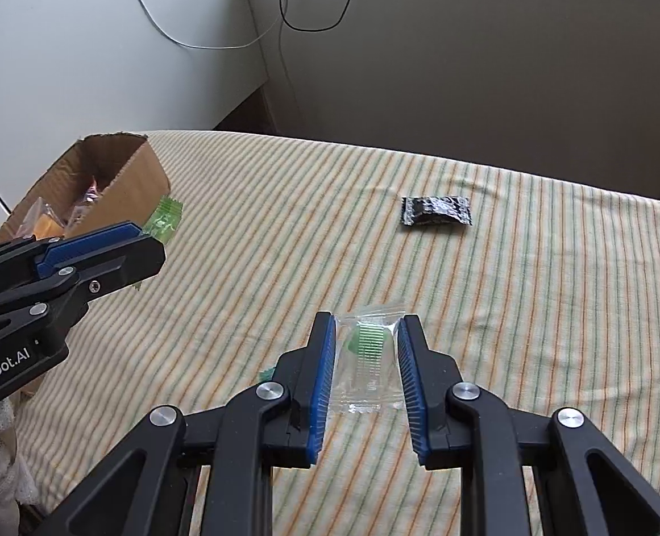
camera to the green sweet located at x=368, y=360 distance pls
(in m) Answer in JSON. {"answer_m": 0.118}
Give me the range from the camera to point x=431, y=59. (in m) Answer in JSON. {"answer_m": 0.546}
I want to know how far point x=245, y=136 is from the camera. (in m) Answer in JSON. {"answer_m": 0.362}
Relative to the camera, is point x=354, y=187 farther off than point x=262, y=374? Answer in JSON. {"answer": true}
